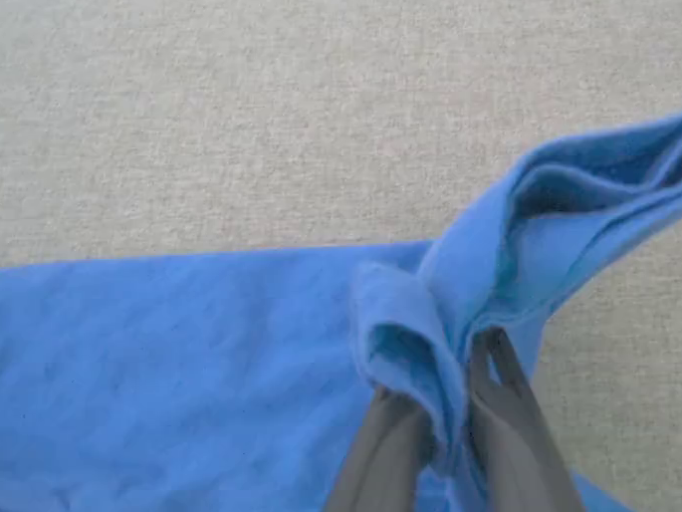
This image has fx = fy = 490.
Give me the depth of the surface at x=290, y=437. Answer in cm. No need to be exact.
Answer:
16
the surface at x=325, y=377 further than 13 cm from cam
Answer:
Yes
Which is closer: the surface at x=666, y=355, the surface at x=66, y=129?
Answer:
surface at x=666, y=355
